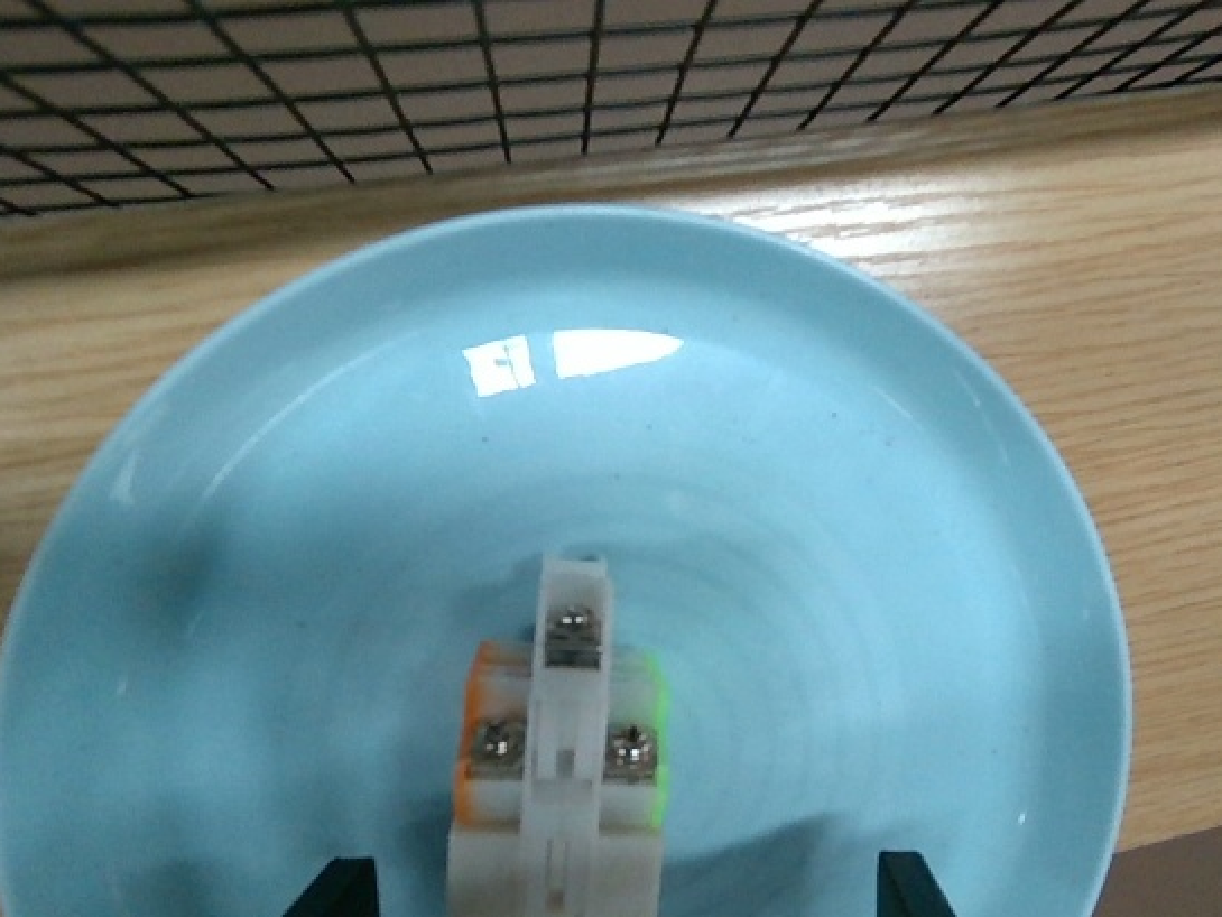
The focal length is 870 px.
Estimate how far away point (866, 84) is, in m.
0.137
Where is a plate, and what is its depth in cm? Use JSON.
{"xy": [904, 536], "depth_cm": 15.9}
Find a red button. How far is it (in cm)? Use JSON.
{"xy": [559, 788], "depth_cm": 11.9}
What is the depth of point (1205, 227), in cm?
16.7
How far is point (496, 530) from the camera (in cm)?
14.8
